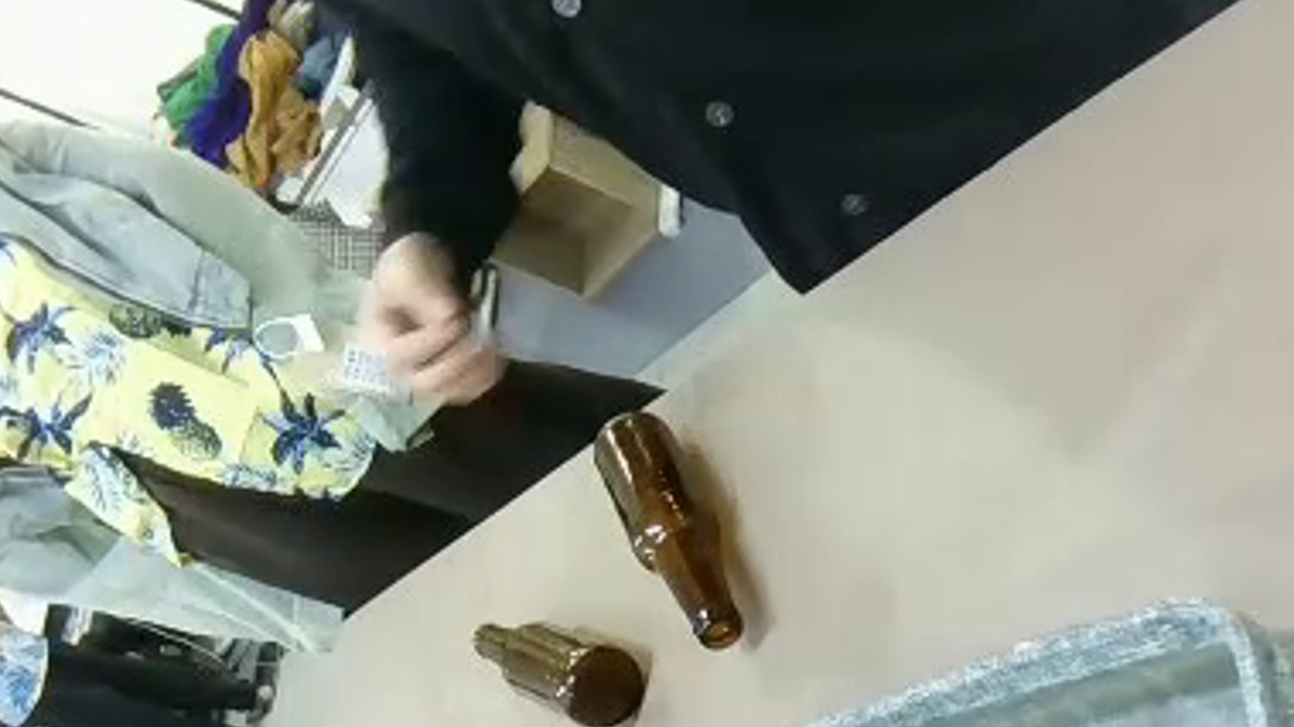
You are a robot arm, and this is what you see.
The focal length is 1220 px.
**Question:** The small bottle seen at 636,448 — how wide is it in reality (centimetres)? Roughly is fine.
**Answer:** 5

